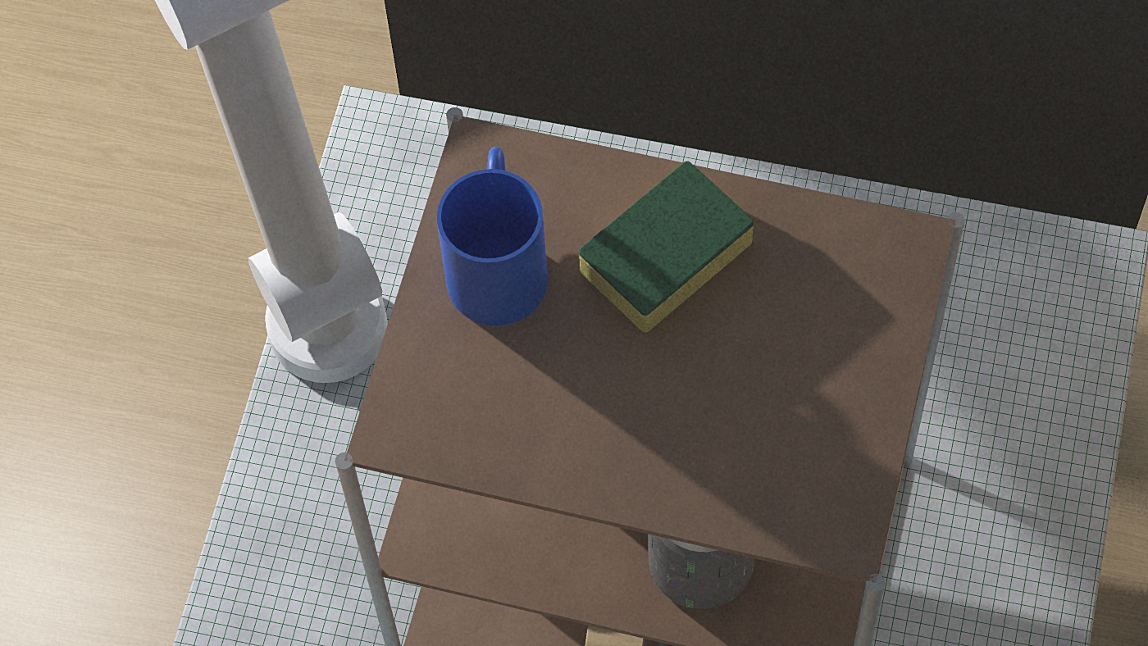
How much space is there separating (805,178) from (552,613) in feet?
1.942

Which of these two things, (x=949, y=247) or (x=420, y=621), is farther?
(x=420, y=621)

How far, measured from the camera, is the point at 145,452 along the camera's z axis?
3.064 m

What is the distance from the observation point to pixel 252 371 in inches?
122.26

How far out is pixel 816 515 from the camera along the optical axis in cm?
183.4

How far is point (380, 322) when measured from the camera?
2.363 metres

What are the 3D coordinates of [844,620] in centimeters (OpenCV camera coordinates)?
(20.5, 22.5, 202.9)

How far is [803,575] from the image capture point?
204.6 cm

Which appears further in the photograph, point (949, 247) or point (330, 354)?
point (330, 354)

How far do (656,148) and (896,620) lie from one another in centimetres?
50.2

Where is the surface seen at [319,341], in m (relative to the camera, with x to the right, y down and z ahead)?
(-0.223, 0.016, 2.348)

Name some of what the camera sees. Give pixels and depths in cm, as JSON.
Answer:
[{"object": "sponge", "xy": [666, 246], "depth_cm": 189.0}]

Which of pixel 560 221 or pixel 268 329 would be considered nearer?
pixel 560 221

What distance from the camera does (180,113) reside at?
326.1 centimetres

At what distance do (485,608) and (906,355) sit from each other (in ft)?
1.775

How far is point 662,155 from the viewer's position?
8.098 feet

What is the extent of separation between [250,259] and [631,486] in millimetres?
563

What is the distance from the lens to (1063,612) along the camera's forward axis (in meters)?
2.263
